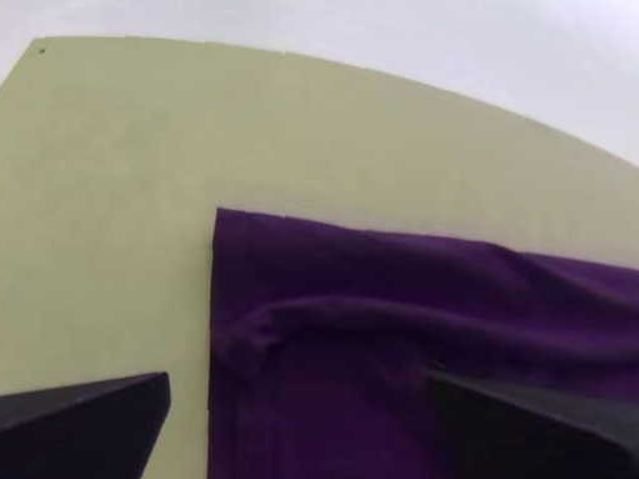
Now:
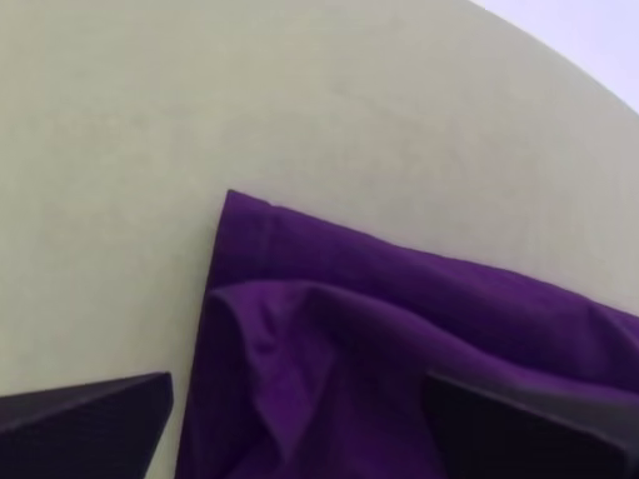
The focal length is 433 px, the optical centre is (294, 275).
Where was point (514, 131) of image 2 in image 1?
[418, 143]
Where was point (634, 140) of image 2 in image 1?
[526, 128]
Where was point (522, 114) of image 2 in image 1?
[422, 130]
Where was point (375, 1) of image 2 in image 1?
[298, 78]
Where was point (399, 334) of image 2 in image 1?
[356, 268]
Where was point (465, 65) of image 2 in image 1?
[371, 107]
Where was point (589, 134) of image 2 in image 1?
[483, 132]
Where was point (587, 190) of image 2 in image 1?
[489, 171]
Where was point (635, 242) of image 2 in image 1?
[545, 199]
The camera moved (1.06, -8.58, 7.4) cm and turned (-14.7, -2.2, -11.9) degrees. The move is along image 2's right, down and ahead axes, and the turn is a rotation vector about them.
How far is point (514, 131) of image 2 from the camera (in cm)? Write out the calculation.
Match in image 1: (418, 143)
Lens distortion: too large to triangulate
Depth by eye ≈ 25.3 cm
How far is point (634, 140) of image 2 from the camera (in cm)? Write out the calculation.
Match in image 1: (526, 128)
Lens distortion: too large to triangulate
Depth by eye ≈ 29.1 cm
